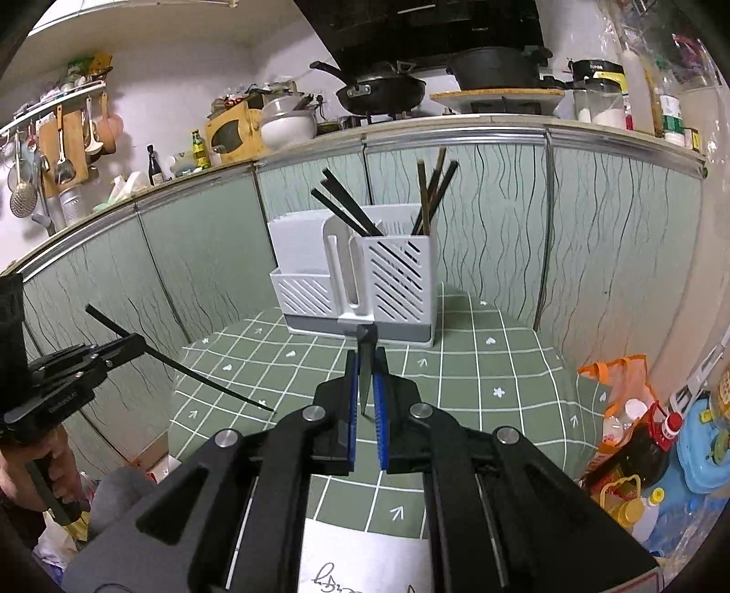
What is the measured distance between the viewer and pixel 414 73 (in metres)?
0.926

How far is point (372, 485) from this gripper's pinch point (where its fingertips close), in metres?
0.173

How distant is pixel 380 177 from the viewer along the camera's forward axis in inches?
26.36

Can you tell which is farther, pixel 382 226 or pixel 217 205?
pixel 217 205

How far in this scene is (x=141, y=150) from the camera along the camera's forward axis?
0.873 m

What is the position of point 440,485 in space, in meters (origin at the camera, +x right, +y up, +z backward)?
(0.018, -0.044, -0.051)

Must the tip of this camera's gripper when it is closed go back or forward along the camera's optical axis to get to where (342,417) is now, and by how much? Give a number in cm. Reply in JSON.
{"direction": "back", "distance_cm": 4.8}

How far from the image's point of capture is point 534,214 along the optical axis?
51.2 cm

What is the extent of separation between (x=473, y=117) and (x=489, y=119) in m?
0.036

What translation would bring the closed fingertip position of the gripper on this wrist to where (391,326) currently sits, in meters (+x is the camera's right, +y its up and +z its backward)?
(0.039, -0.011, -0.257)

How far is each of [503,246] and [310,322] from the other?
464 mm

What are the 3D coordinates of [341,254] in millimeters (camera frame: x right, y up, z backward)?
(-27, 49, -359)

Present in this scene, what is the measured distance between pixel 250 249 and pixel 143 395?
2.064ft

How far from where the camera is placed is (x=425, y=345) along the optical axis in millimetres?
384

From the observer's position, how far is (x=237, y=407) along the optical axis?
32.6cm

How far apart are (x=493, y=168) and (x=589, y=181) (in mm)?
219

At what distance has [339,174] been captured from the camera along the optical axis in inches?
28.51

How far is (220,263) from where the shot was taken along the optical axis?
842 mm

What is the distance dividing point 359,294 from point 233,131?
3.759 feet

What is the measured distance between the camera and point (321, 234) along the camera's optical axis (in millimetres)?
374

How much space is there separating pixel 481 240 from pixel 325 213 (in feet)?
1.327

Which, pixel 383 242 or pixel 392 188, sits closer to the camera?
pixel 383 242

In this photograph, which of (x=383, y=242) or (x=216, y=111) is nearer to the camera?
(x=383, y=242)

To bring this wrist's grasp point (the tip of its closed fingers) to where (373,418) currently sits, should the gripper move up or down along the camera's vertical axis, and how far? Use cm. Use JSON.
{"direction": "down", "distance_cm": 10.4}

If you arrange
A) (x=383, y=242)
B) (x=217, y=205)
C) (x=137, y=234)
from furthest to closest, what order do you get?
(x=217, y=205) → (x=137, y=234) → (x=383, y=242)

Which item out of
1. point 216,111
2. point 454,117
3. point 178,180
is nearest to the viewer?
point 454,117

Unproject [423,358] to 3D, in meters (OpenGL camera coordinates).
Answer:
(0.083, -0.089, -0.364)
